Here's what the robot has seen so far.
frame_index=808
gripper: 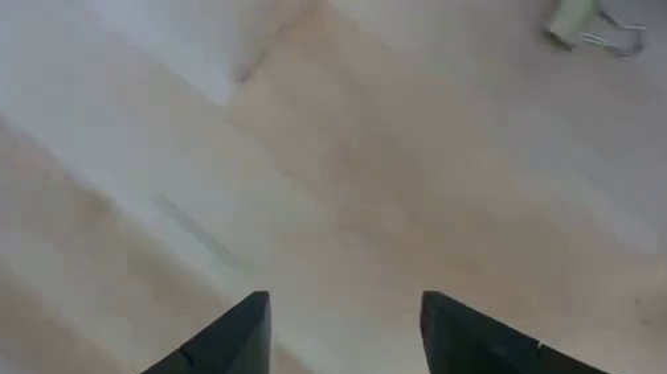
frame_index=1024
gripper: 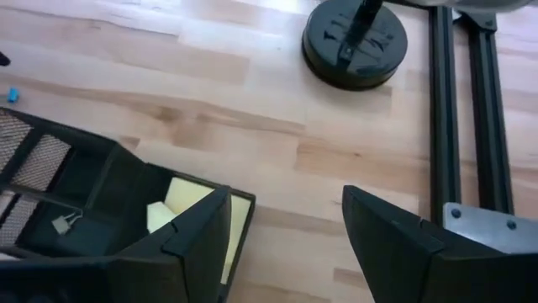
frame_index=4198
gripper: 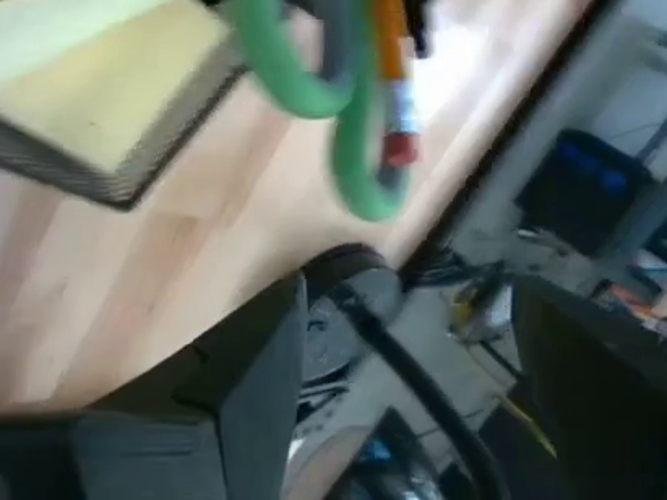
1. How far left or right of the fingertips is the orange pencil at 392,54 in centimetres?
0.6 left
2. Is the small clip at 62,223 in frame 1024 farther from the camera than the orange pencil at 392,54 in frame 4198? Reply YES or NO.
YES
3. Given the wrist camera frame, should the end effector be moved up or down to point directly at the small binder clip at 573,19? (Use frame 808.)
up
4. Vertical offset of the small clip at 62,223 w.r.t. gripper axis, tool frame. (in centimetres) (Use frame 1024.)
10.4 down
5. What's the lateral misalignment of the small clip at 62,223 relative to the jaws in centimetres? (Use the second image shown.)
21.1 left
